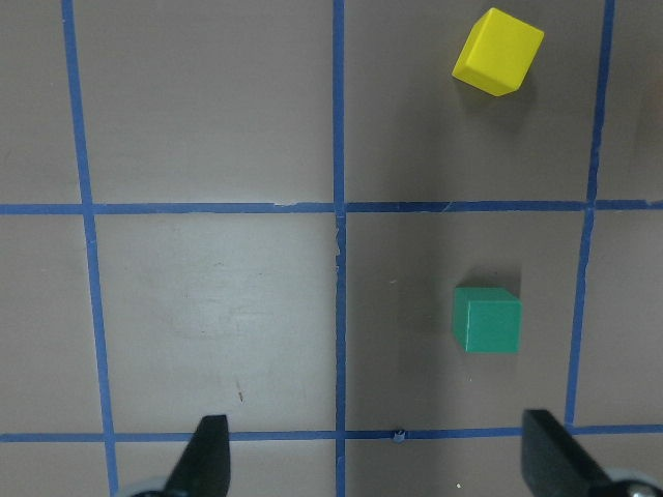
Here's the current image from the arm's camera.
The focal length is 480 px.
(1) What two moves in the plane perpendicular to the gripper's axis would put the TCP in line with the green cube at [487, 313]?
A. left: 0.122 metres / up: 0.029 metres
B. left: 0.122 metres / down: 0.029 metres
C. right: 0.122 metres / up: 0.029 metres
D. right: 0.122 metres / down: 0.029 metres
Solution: D. right: 0.122 metres / down: 0.029 metres
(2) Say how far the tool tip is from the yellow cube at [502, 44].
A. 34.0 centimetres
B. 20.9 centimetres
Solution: A. 34.0 centimetres
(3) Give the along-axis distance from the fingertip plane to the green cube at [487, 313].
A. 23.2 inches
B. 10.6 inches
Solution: B. 10.6 inches
